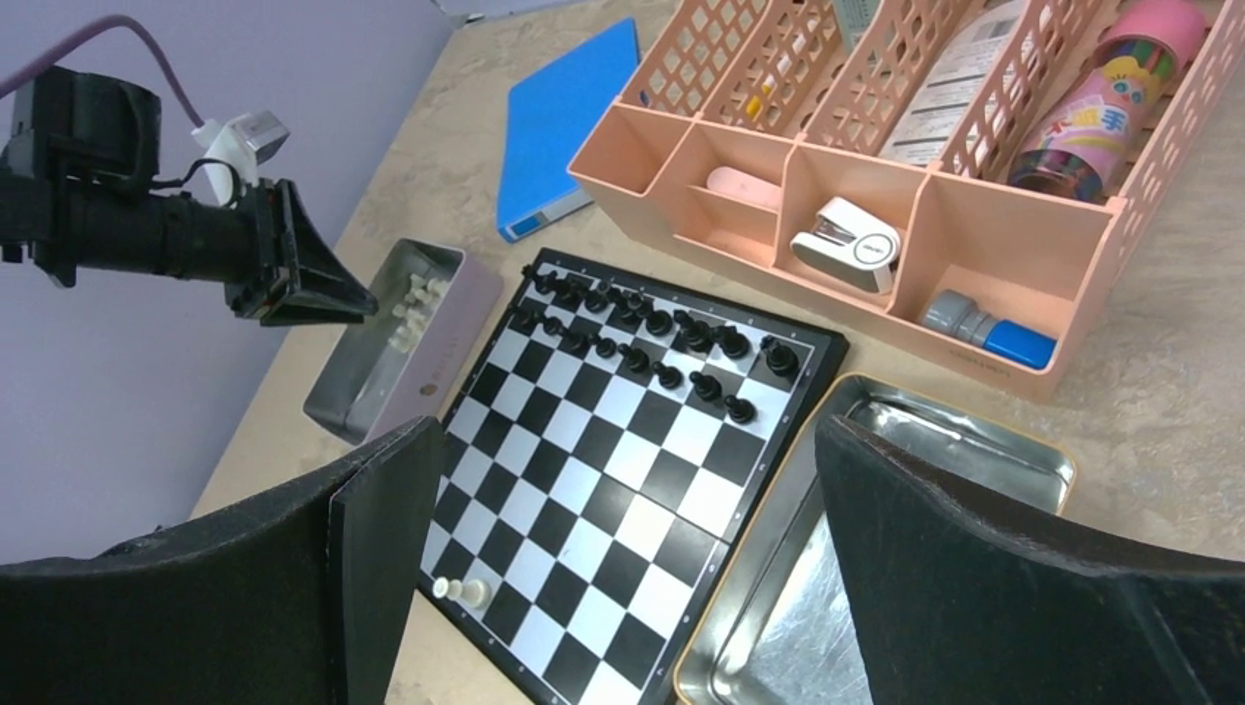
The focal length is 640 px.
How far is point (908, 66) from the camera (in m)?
0.42
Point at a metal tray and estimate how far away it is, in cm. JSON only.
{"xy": [771, 654], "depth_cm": 34.1}
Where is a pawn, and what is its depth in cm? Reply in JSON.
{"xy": [667, 373], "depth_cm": 42.6}
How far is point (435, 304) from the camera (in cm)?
59.4
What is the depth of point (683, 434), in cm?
40.8
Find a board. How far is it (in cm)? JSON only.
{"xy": [607, 469], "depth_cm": 42.5}
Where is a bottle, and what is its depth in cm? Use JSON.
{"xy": [1073, 150], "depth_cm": 32.5}
